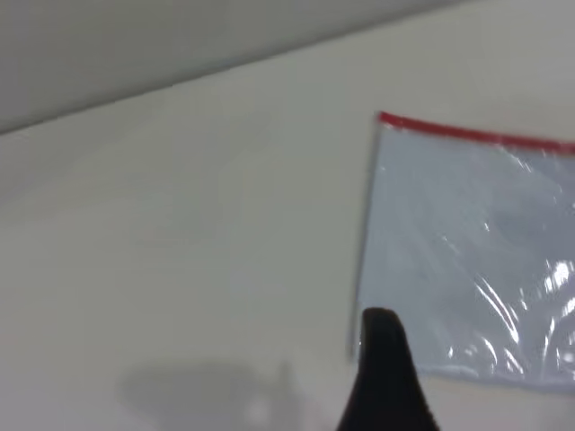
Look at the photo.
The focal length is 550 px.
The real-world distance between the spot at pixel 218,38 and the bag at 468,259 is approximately 29.9 centimeters.
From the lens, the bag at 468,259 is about 49.4 centimeters away.
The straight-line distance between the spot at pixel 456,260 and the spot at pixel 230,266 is 20.1 centimeters.
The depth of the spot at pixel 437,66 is 55.4 centimeters.
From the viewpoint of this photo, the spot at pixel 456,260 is 49.2 centimeters away.
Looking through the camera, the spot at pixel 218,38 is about 49.5 centimeters away.
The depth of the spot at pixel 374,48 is 55.5 centimeters.
